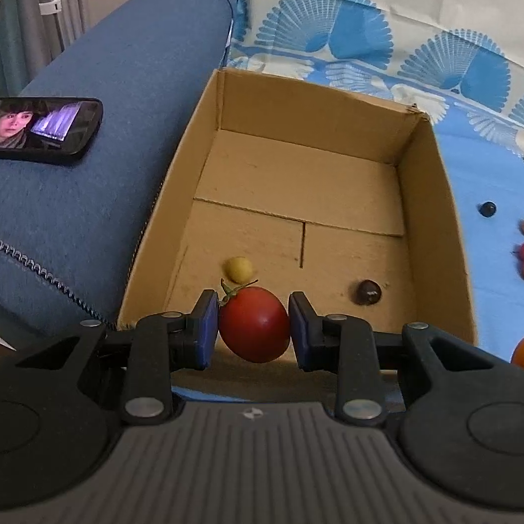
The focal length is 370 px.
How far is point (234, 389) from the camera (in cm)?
29.9
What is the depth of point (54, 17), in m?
0.637
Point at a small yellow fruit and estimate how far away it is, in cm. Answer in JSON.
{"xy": [239, 271], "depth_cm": 36.5}
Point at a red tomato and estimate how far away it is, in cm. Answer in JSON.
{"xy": [253, 321], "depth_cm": 13.8}
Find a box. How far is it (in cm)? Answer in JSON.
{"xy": [325, 186], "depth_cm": 47.3}
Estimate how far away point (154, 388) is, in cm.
6.6
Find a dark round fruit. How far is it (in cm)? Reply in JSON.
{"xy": [369, 294], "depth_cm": 36.1}
